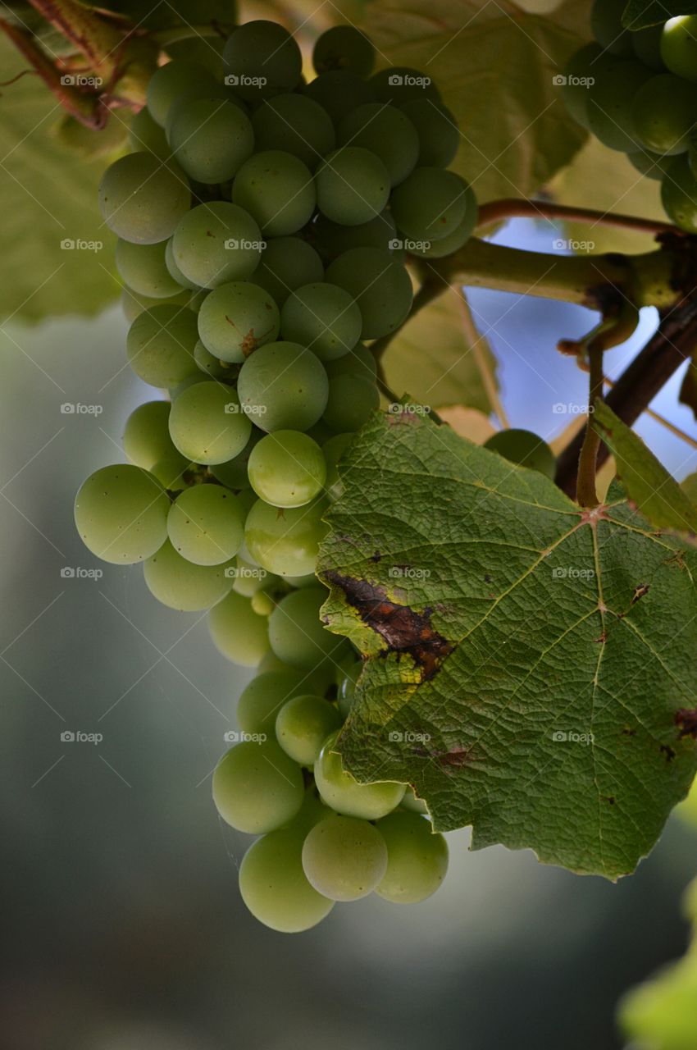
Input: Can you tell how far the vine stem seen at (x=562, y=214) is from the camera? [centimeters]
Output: 28.8 cm.
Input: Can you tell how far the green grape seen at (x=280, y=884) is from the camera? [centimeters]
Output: 22.7 cm.
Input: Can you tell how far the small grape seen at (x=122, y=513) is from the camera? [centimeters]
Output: 22.5 cm.
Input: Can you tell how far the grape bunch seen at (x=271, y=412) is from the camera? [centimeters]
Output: 21.6 cm.
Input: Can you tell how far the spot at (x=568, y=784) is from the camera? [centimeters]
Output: 22.1 cm.
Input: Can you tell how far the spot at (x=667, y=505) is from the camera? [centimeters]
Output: 21.4 cm.
